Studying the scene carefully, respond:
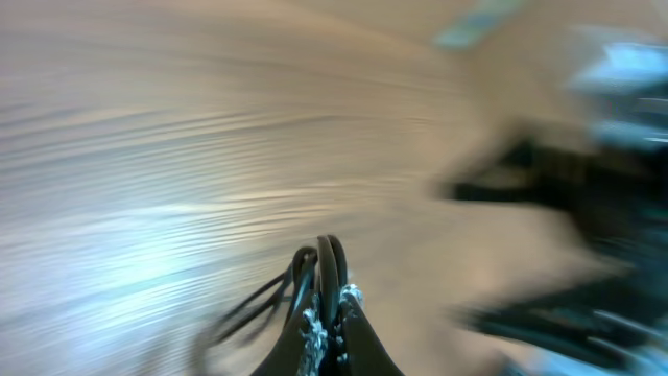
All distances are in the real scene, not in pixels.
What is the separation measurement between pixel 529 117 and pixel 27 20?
103.4 centimetres

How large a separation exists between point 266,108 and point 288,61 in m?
0.108

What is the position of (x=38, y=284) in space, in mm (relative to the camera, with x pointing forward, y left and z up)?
(273, 241, -78)

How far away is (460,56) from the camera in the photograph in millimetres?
922

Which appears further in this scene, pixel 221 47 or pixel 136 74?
pixel 221 47

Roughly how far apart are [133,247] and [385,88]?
0.509 meters

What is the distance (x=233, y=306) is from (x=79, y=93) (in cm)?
26.9

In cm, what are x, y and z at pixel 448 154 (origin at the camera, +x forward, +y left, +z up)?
(70.1, -23.4, 7.1)

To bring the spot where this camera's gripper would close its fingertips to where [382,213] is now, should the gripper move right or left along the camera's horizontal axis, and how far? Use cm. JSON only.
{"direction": "right", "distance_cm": 7.5}

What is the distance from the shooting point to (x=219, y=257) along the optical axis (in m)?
0.363

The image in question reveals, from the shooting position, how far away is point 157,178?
1.167 ft

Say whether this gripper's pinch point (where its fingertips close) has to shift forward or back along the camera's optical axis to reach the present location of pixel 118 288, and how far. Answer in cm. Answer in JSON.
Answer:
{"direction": "forward", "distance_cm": 20.7}

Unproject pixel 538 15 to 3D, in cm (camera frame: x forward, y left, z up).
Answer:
(89.7, -54.2, 46.3)

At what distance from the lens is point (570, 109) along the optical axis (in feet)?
2.805

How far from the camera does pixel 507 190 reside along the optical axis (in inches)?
9.02

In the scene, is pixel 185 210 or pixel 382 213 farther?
pixel 382 213

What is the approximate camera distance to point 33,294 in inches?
10.62

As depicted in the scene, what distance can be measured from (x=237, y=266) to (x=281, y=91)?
264 millimetres

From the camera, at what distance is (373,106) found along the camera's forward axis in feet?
2.017

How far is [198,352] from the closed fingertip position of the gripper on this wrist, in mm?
286

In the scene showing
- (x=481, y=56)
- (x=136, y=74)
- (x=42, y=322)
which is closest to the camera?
(x=42, y=322)

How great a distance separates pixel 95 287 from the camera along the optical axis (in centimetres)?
29.3

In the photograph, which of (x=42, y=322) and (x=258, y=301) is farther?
(x=258, y=301)

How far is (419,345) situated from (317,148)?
12.37 inches

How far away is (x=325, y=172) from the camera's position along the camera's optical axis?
1.608 feet

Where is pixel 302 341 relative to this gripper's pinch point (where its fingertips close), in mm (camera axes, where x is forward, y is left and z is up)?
(-31, 5, 5)

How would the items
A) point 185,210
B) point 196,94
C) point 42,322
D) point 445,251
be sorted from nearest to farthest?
point 42,322
point 185,210
point 196,94
point 445,251
